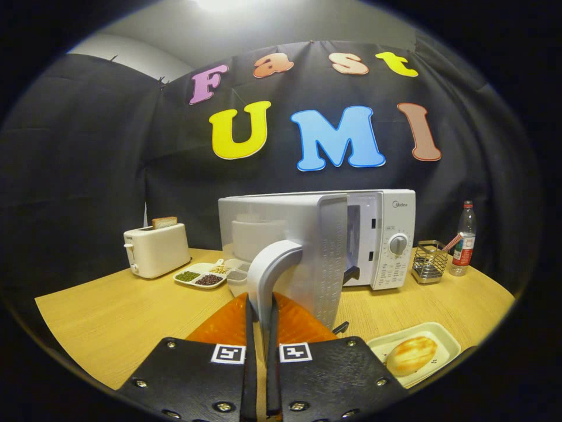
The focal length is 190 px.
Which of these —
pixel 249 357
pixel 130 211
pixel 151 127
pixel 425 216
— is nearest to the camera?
pixel 249 357

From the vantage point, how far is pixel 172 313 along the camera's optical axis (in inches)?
11.22

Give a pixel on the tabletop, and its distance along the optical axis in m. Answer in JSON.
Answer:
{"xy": [116, 317], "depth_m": 0.221}

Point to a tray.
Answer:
[446, 342]

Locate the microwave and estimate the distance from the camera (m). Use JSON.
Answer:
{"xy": [385, 234], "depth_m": 0.316}

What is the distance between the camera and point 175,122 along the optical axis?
0.830 m

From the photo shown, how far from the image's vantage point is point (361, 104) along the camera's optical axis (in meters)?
0.615

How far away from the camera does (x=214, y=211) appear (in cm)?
79.0

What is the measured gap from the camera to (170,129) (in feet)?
2.745

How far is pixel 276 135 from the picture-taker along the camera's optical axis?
0.716 meters

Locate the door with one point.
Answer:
(317, 258)

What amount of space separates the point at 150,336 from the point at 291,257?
1.032ft

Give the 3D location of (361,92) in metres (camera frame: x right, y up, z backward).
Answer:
(0.357, 0.572, -0.609)

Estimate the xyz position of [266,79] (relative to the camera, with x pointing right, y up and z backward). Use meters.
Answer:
(-0.049, 0.735, -0.718)

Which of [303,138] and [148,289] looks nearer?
[148,289]

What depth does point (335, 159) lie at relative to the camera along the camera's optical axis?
26.06 inches

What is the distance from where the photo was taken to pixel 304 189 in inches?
27.61

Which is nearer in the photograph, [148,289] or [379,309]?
[379,309]

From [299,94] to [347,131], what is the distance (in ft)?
0.949

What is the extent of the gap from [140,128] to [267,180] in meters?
0.868

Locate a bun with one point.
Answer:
(411,354)

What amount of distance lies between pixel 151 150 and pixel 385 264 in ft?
3.904
